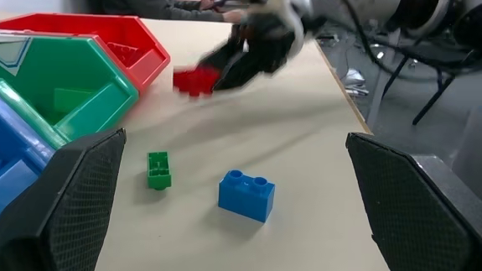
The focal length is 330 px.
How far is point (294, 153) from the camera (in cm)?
27.7
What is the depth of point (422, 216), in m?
0.07
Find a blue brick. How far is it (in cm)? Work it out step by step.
Position in the image: (246, 195)
Opposite edges: (239, 213), (252, 177)
Size in pixels = √((252 - 239)² + (213 - 177)²) = 38 px
Actual size ≈ 2.4 cm
Depth = focal length · actual size / size in pixels = 330 · 2.4 / 38 = 20.8 cm
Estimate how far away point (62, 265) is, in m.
0.06
